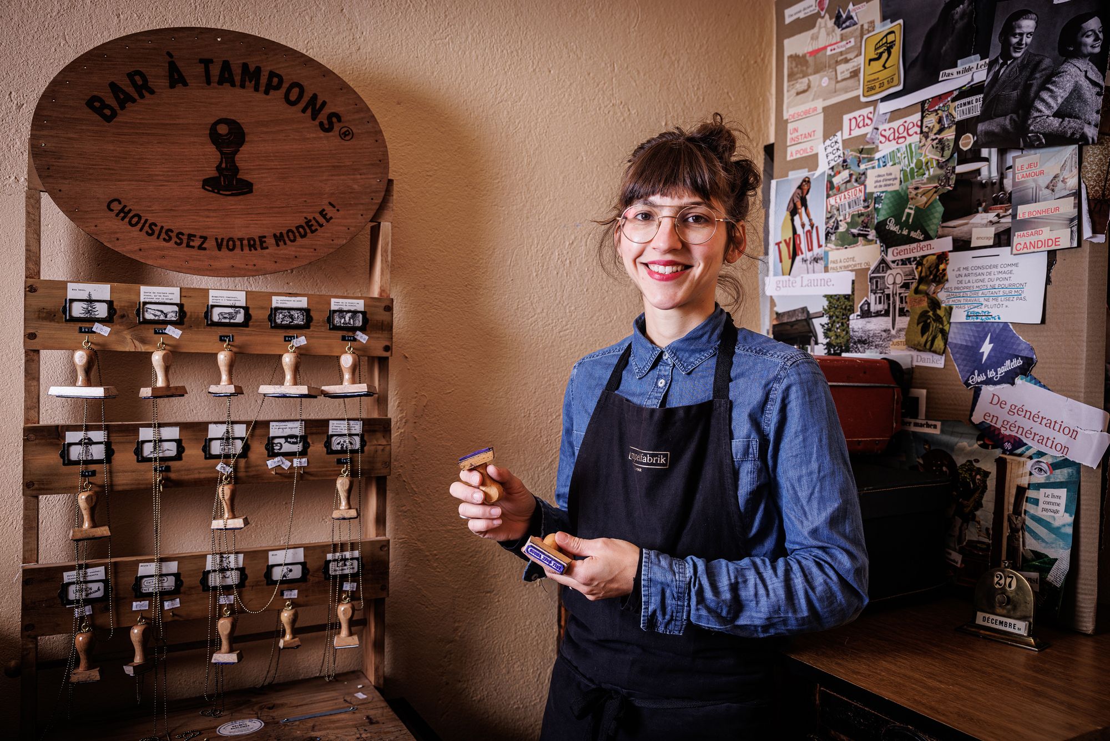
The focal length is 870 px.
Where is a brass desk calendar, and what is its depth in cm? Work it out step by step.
Pixel: (1004, 609)
Endpoints: (989, 571), (1023, 647)
Size in pixels = √((1023 − 989)² + (647 − 571)²) = 83 px
Physical size ≈ 12.1 cm
Depth = focal length × physical size ÷ size in pixels = 870 × 12.1 ÷ 83 = 126.8 cm
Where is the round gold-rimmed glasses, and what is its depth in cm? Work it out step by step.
Pixel: (682, 222)
Endpoints: (619, 222), (735, 222)
Size in pixels = 735 − 619 = 116 px
Physical size ≈ 13.7 cm
Depth = focal length × physical size ÷ size in pixels = 870 × 13.7 ÷ 116 = 102.8 cm
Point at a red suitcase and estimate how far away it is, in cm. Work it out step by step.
Pixel: (863, 400)
Endpoints: (847, 358), (882, 450)
Size in pixels = √((882 − 847)² + (450 − 358)²) = 98 px
Physical size ≈ 16.8 cm
Depth = focal length × physical size ÷ size in pixels = 870 × 16.8 ÷ 98 = 149.1 cm
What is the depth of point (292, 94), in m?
1.292
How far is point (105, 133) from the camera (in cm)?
120.0
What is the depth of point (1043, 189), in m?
1.340
